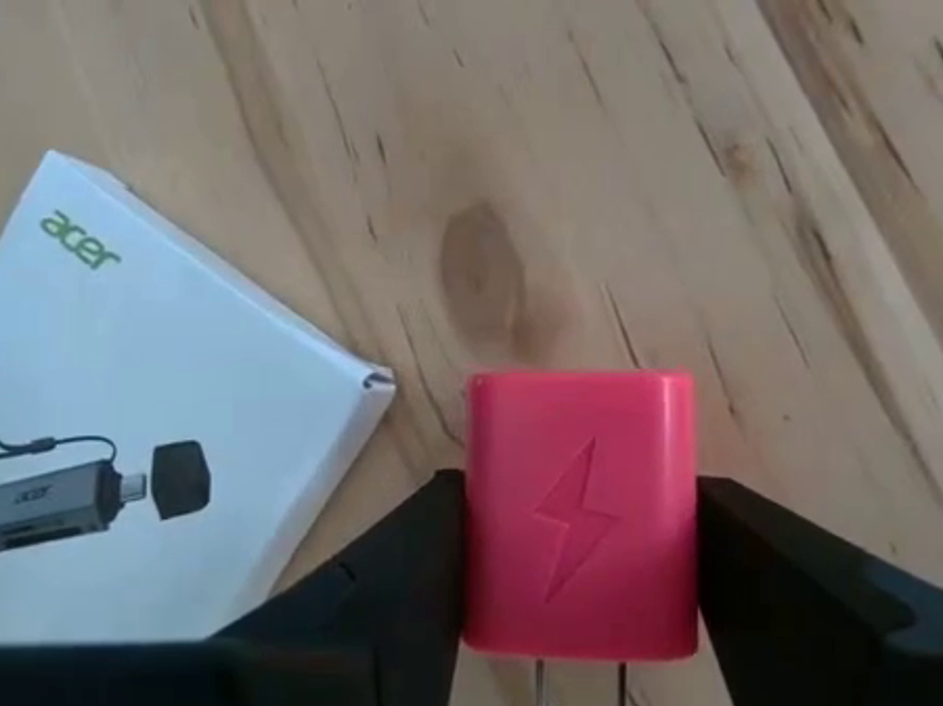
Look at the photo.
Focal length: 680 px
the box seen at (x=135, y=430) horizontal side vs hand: left
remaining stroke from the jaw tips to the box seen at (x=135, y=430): 2 cm
